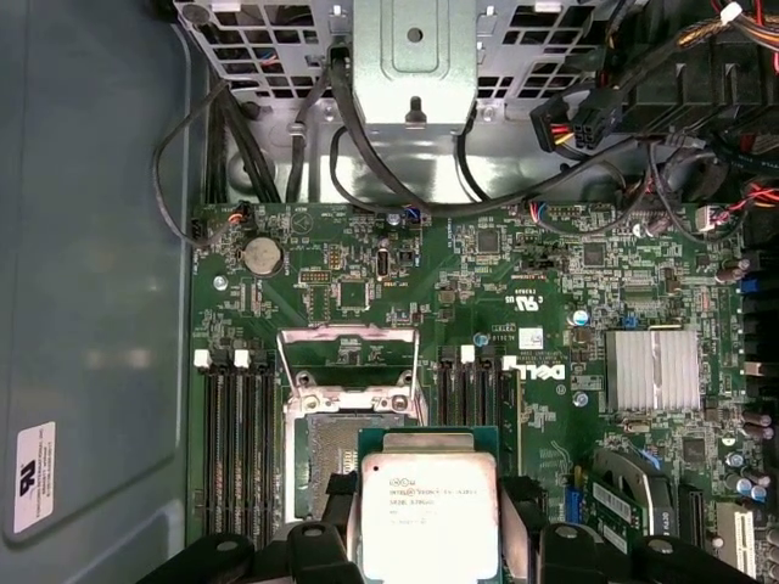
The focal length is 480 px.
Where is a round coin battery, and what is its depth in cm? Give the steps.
Location: (259, 254)
Opposite edges: (248, 241), (278, 271)
Apparent size = sqrt((278 - 248)**2 + (271 - 241)**2) = 42 px
Real size ~ 2.3 cm
Distance = focal length * real size / apparent size = 480 * 2.3 / 42 = 26.3 cm
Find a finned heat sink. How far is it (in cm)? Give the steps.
Location: (653, 368)
Opposite edges: (608, 371), (699, 369)
Apparent size = sqrt((699 - 608)**2 + (371 - 369)**2) = 91 px
Real size ~ 4.8 cm
Distance = focal length * real size / apparent size = 480 * 4.8 / 91 = 25.3 cm
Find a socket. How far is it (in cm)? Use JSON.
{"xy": [326, 427], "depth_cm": 25.5}
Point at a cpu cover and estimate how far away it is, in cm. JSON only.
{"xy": [353, 332], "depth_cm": 25.9}
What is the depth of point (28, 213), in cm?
14.4
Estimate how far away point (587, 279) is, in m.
0.26
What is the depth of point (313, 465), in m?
0.25
